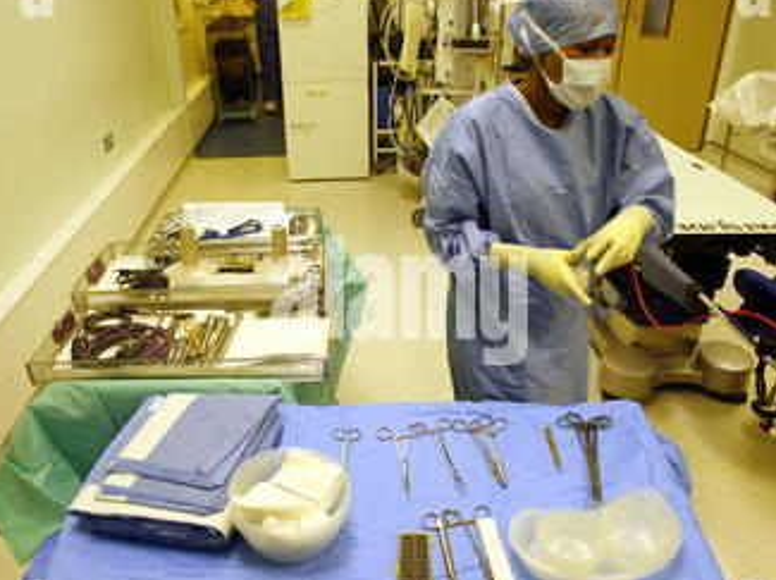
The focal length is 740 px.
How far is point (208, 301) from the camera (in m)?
1.612
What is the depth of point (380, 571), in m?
0.936
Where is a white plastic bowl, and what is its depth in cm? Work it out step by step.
Pixel: (621, 543)
Edges: (519, 557), (681, 531)
Size in the image = sqrt((681 - 519)^2 + (557 - 531)^2) = 164 px
True size ≈ 21.2 cm
Distance = focal length * true size / size in the image = 740 * 21.2 / 164 = 95.7 cm
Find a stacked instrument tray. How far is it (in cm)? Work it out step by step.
Pixel: (196, 313)
Edges: (44, 337), (323, 297)
Size in the image = sqrt((323 - 44)^2 + (337 - 297)^2) = 282 px
True size ≈ 56.9 cm
Distance = focal length * true size / size in the image = 740 * 56.9 / 282 = 149.3 cm
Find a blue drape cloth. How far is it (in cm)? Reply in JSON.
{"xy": [364, 566], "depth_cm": 94.2}
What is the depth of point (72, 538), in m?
0.976
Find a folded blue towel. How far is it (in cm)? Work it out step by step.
Pixel: (177, 469)
Edges: (91, 528), (278, 397)
Size in the image = sqrt((278 - 91)^2 + (528 - 397)^2) = 228 px
True size ≈ 31.3 cm
Distance = focal length * true size / size in the image = 740 * 31.3 / 228 = 101.6 cm
